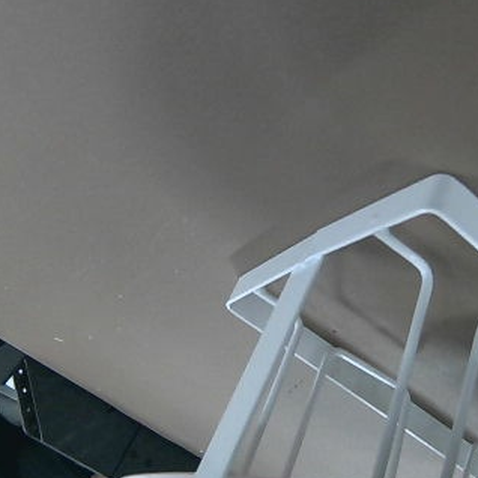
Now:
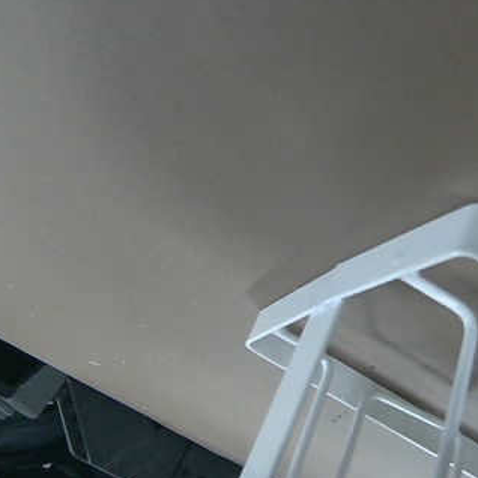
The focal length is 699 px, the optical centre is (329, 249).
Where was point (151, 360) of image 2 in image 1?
[120, 333]
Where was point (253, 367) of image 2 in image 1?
[223, 336]
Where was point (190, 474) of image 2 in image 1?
[138, 456]
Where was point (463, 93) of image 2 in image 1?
[438, 84]
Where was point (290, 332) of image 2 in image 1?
[270, 293]
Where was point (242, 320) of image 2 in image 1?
[221, 288]
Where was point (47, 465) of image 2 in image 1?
out of view
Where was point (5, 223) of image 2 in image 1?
[7, 189]
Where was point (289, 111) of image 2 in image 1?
[298, 93]
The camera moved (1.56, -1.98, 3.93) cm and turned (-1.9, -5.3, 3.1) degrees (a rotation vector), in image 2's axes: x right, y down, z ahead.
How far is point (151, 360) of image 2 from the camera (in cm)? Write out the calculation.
Match in image 1: (120, 333)
Lens distortion: small
Corrected for the turn = (120, 333) rotated by (1.9, 5.3, -3.1) degrees = (193, 317)
Parallax in y = 317 - 360 = -43 px
Pixels from centre = 317 - 249 = 68 px
Depth = (focal length × move down - pixels from centre × move ahead) / parallax = (699 × (-1.98) - 68 × 3.93) / (-43) = (-1384.02 - 267.24) / (-43) = -1651.26 / (-43) = 38.4 cm
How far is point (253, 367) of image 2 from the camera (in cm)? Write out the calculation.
Match in image 1: (223, 336)
Lens distortion: small
Corrected for the turn = (223, 336) rotated by (1.9, 5.3, -3.1) degrees = (293, 316)
Parallax in y = 316 - 367 = -51 px
Pixels from centre = 316 - 249 = 67 px
Depth = (focal length × move down - pixels from centre × move ahead) / parallax = (699 × (-1.98) - 67 × 3.93) / (-51) = (-1384.02 - 263.31) / (-51) = -1647.33 / (-51) = 32.3 cm
